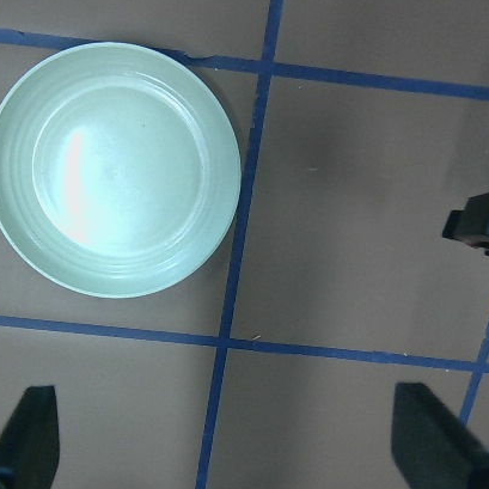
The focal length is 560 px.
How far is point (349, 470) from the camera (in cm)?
55.0
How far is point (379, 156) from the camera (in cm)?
45.1
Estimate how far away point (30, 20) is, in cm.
41.8
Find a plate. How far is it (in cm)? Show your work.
Position in the image: (115, 160)
Edge pixels: (112, 43), (112, 297)
Span in the image = 297 − 43 = 254 px
Physical span ≈ 19.5 cm
Distance = focal length × physical span ÷ span in the image = 560 × 19.5 ÷ 254 = 43.0 cm
